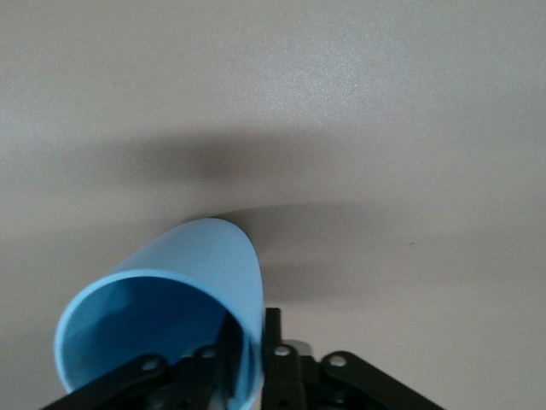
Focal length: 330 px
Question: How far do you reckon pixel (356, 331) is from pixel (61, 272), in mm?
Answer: Estimated: 215mm.

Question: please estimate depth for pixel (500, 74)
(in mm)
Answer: Somewhere near 196mm.

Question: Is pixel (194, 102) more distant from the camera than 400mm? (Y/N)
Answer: N

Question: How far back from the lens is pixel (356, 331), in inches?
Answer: 9.5in or so.

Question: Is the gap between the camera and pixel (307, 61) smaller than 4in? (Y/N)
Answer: N

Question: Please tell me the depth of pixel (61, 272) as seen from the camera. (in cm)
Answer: About 23.1cm.

